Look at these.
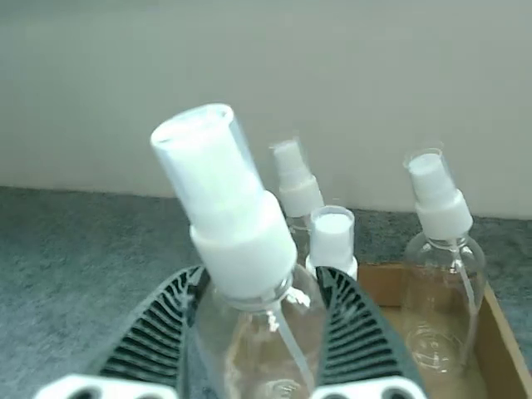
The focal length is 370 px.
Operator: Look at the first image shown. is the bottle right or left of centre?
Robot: right
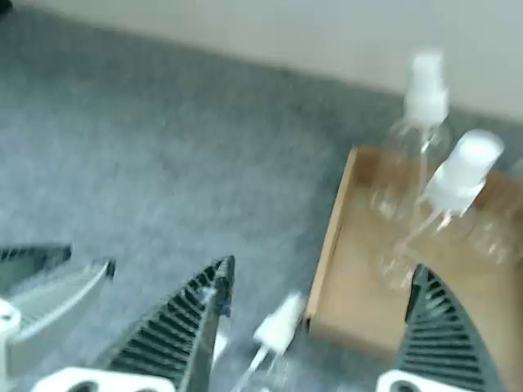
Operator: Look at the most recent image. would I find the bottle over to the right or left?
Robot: right
